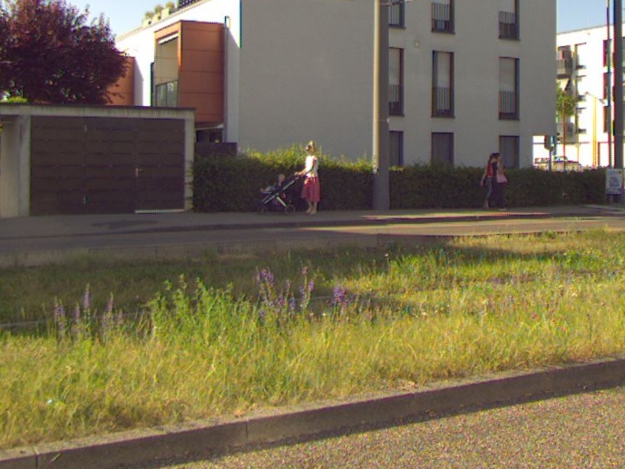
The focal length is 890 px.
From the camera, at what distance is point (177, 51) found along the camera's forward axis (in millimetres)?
27844

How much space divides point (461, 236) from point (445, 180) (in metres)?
11.3

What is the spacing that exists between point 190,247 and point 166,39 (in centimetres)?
1837

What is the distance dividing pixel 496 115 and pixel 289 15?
9.34 m

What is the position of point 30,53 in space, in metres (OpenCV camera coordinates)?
(-8.59, -5.27, 26.96)

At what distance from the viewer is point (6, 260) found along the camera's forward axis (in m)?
11.8

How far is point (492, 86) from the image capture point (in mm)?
32931

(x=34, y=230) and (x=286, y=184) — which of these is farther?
(x=286, y=184)

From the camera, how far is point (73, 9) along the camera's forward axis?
96.1 feet

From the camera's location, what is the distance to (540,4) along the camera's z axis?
3396cm

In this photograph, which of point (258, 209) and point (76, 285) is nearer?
point (76, 285)

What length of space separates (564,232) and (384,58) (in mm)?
10811

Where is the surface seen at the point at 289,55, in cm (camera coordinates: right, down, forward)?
(-75, -553, 2847)

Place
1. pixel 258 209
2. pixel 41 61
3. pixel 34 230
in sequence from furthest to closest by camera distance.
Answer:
pixel 41 61 → pixel 258 209 → pixel 34 230

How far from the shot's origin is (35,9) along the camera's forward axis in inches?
1099

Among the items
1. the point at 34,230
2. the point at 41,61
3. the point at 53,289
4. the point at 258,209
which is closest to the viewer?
the point at 53,289

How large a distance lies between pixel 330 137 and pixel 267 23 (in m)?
4.21

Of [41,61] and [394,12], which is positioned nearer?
[41,61]

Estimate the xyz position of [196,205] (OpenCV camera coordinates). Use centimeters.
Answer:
(-301, -74, 2325)

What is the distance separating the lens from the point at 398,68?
101ft

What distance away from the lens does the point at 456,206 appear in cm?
2478

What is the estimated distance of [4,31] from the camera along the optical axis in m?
27.2

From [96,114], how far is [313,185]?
227 inches
